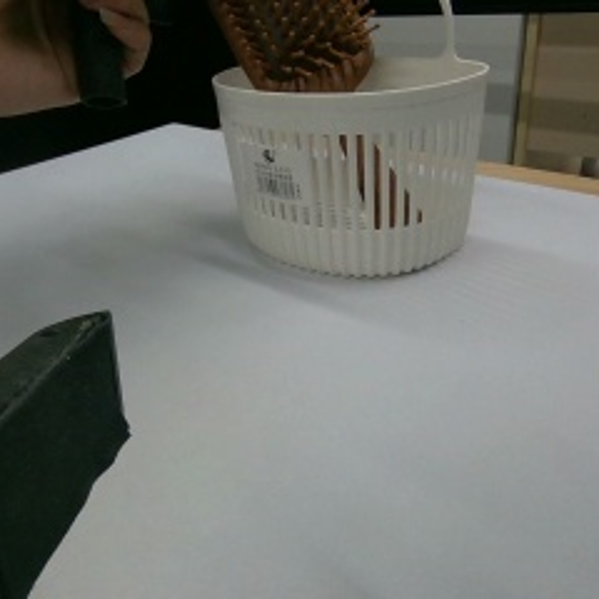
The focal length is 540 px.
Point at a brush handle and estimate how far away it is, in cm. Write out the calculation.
Location: (98, 48)
Opposite edges: (76, 56), (121, 51)
Size in the image = sqrt((121 - 76)**2 + (56 - 51)**2) = 45 px
Physical size ~ 2.3 cm
Depth = focal length * physical size / size in the image = 540 * 2.3 / 45 = 27.6 cm
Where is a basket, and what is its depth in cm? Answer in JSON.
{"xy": [350, 163], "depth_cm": 26.7}
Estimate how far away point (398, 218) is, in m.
0.286
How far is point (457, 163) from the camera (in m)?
0.288
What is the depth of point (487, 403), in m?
0.214
